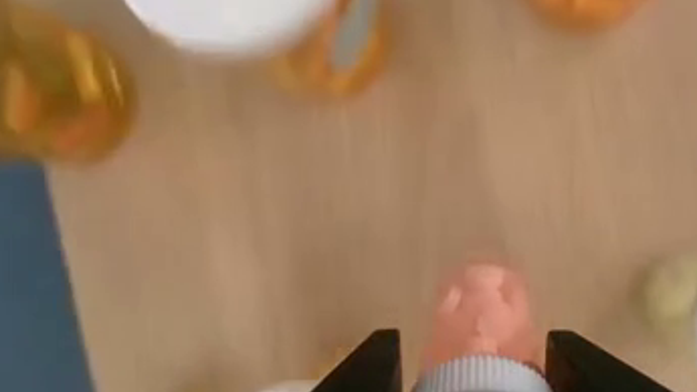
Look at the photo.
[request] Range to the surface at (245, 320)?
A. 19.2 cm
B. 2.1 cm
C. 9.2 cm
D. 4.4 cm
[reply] A
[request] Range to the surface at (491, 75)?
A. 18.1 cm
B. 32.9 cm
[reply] A
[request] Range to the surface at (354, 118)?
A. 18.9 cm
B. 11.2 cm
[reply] A
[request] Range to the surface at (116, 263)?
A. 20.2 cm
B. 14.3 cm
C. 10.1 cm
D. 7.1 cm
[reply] A
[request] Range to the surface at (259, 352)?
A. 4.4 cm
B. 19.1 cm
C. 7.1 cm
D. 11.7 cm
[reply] B
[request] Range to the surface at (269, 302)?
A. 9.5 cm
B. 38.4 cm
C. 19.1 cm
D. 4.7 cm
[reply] C
